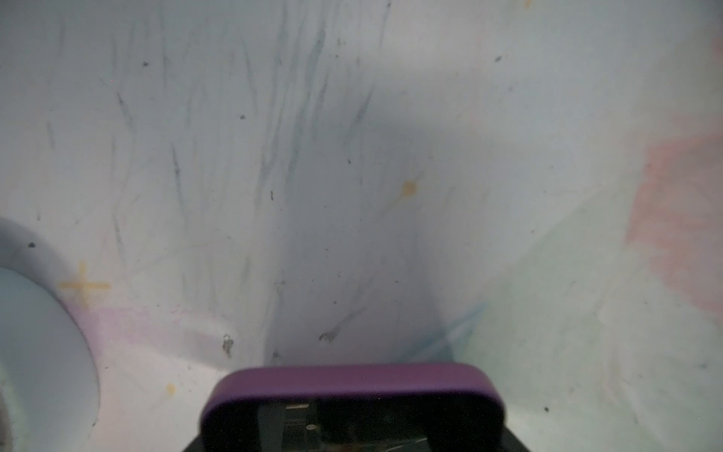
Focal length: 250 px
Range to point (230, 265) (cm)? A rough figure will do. ~10 cm.
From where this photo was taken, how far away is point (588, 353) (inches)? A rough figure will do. ~4 in.
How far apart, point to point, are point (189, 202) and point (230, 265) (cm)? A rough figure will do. ~3 cm.
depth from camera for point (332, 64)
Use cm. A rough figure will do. ~9 cm.
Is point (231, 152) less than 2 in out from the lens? No.
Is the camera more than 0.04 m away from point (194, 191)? Yes.
